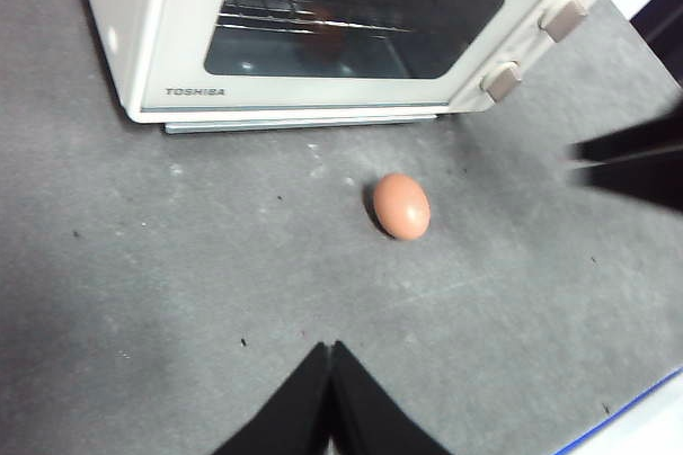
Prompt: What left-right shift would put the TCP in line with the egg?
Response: right by 57 millimeters

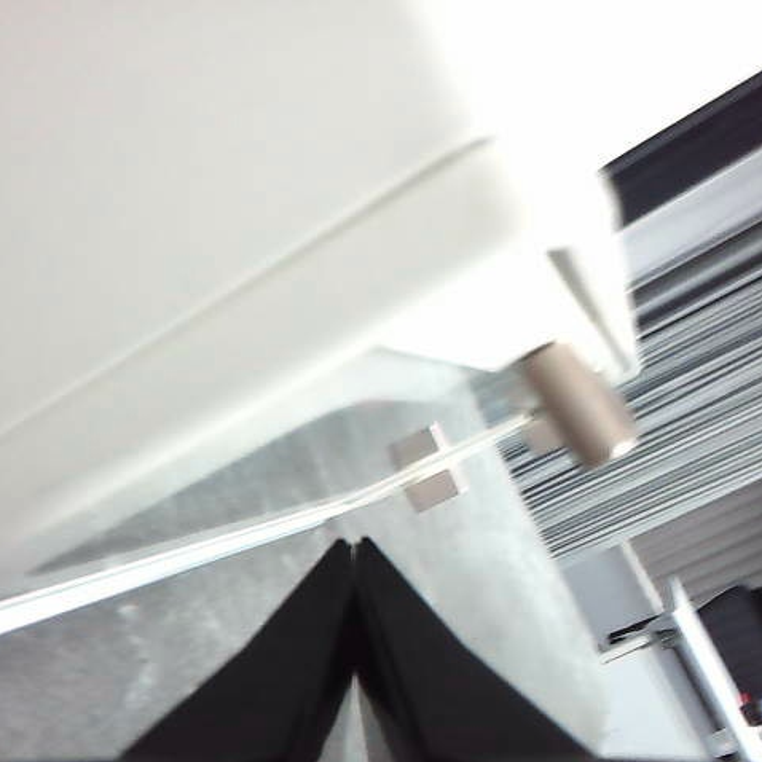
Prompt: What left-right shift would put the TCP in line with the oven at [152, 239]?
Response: left by 26 millimeters

